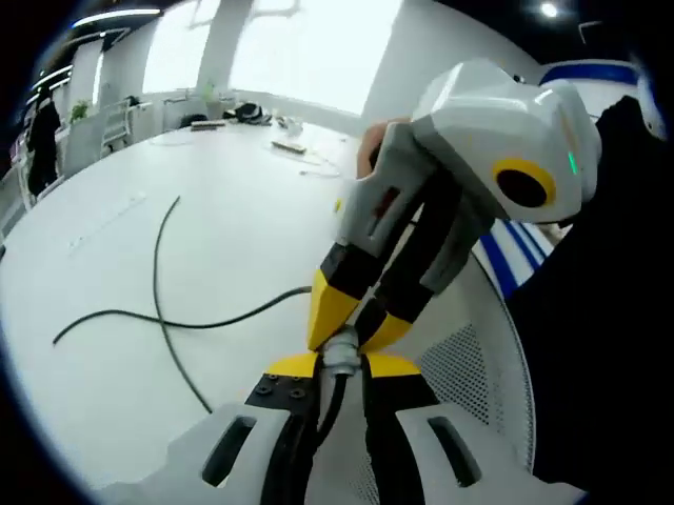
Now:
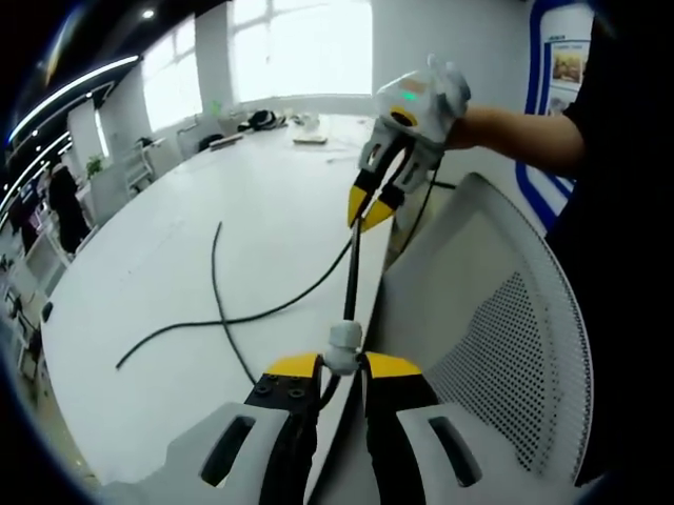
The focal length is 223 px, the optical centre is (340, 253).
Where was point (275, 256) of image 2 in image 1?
[229, 261]
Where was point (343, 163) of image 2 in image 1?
[316, 179]
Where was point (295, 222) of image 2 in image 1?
[255, 230]
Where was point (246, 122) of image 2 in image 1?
[233, 111]
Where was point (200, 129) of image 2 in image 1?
[187, 105]
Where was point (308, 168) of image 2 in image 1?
[279, 176]
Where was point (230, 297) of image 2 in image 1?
[176, 295]
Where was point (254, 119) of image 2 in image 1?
[241, 110]
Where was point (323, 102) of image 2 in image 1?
[312, 111]
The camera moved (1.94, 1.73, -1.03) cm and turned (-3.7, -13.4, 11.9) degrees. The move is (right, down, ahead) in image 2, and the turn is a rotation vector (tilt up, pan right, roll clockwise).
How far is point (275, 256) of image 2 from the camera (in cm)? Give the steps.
Same point in image 1: (229, 261)
Lens distortion: too large to triangulate
Depth ≈ 42.9 cm
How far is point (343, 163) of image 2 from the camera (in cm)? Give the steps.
Same point in image 1: (316, 179)
Lens distortion: small
With the camera's turn undone = (316, 179) rotated by (3.7, 13.4, -11.9) degrees = (351, 164)
Disparity in x = 351 - 343 = 8 px, too small to triangulate
Depth ≈ 77.2 cm
